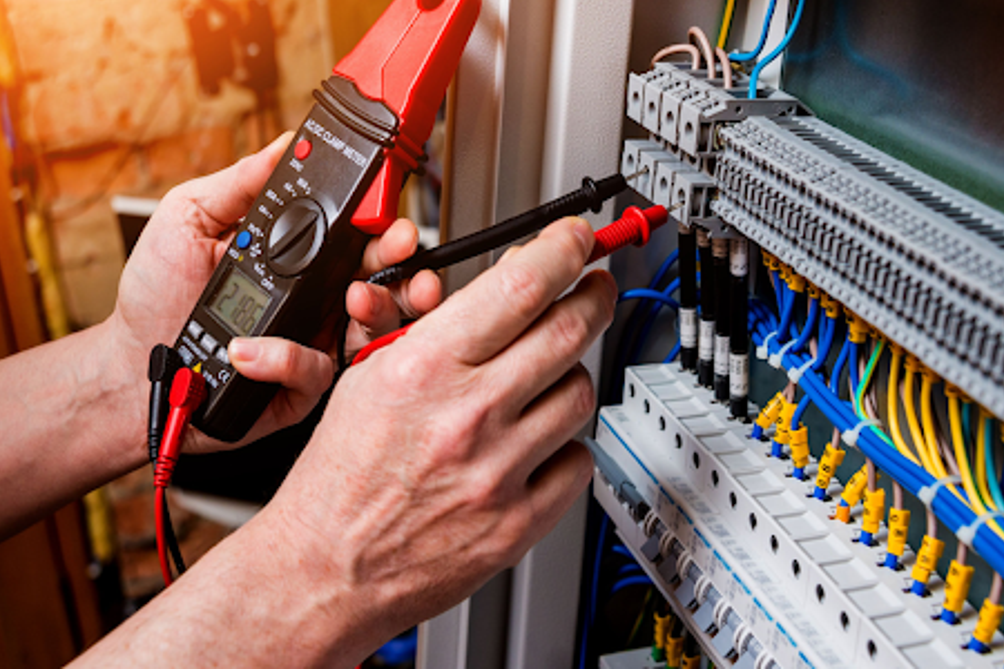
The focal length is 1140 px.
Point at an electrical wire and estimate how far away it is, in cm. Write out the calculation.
Location: (895, 406)
Opposite edges: (893, 346), (906, 458)
Span in pixels = √((906 - 893)² + (458 - 346)²) = 113 px
True span ≈ 4.5 cm
Depth = focal length × true span / span in pixels = 1140 × 4.5 / 113 = 45.4 cm
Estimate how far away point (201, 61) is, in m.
0.665
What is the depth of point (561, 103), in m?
0.550
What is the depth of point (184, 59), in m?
0.662
